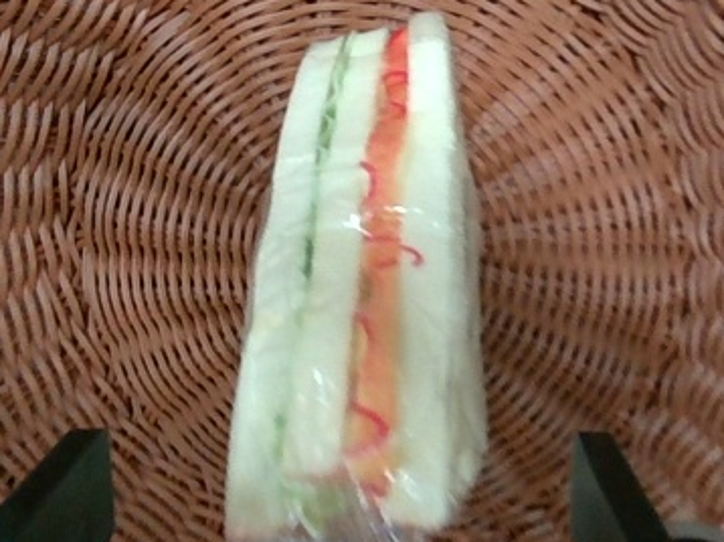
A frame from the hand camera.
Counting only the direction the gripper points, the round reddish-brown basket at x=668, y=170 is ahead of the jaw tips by 10.1 cm.
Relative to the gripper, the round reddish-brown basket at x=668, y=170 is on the right.
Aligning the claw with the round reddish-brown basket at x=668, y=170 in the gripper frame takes 9.9 cm to the right and 4.3 cm up.
